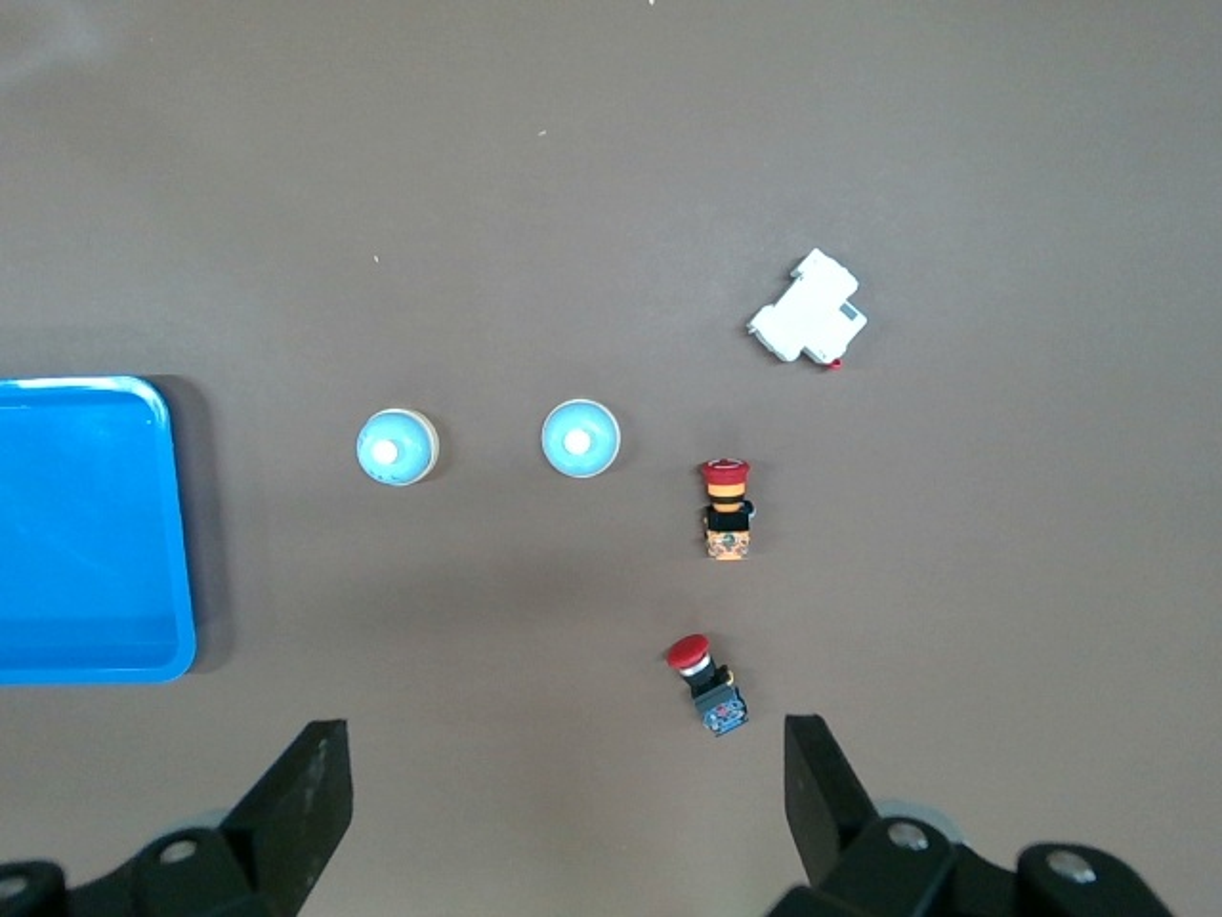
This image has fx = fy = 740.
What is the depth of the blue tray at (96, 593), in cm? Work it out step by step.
Physical span: about 26.4 cm
Edges: (97, 379), (97, 682)
Apparent span = 682 - 379 = 303 px
Depth = focal length * physical span / apparent span = 740 * 26.4 / 303 = 64.5 cm
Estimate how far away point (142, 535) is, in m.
0.644
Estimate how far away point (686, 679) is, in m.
0.614
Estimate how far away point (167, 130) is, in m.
0.598
